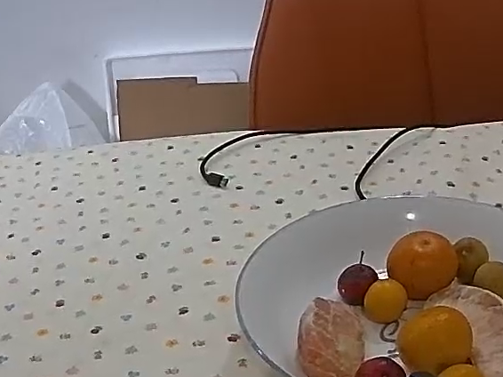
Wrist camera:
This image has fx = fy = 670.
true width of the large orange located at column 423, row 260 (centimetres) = 4.0
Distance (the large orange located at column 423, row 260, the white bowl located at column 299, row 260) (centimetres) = 7.8
